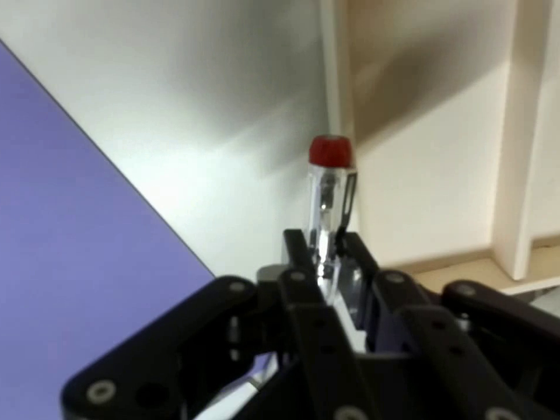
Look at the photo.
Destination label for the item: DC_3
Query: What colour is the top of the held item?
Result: Red
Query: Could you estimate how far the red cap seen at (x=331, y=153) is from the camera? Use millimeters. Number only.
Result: 160
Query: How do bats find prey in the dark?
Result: Mostly by echolocation
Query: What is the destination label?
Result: The destination label is DC_3.
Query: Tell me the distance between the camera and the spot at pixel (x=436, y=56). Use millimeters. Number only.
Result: 203
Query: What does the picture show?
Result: A black gripper holds a slim, shiny, clear or silvery item with a red top, beside a pale divided tray and a purple surface.
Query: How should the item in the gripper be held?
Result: Firmly but without crushing it
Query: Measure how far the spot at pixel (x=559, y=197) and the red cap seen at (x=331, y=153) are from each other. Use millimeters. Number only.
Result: 157
